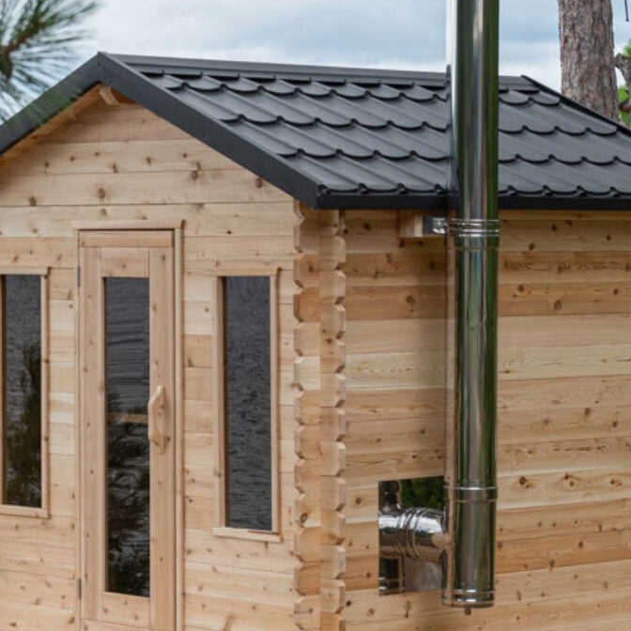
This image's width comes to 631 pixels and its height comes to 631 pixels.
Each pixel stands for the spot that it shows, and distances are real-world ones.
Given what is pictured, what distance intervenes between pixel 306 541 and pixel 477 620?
1231mm

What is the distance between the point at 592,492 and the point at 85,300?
2.31m

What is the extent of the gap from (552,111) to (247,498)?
3.36 meters

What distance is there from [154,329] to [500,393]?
1.45m

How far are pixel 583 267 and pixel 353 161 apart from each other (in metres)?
1.67

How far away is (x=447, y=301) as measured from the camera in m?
12.9

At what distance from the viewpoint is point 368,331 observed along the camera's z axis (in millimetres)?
12695

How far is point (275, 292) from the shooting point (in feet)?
41.9

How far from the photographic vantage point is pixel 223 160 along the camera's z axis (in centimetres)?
1313

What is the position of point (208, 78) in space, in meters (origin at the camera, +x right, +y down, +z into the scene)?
(-0.45, -0.99, 13.77)

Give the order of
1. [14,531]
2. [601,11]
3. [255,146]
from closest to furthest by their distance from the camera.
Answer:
[255,146]
[14,531]
[601,11]

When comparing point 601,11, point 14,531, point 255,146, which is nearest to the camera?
point 255,146

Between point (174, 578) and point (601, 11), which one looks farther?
point (601, 11)

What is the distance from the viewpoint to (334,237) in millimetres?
12396

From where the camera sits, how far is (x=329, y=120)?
1351 centimetres

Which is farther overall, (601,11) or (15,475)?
(601,11)

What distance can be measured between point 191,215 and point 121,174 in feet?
1.99

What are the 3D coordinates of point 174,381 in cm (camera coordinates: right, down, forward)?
(-58, 27, 1343)

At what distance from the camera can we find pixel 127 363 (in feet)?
45.2

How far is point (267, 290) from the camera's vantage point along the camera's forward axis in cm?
1290

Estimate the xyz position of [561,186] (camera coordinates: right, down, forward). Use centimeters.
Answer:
(101, -53, 1352)

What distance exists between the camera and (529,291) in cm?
1369

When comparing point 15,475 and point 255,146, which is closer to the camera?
point 255,146
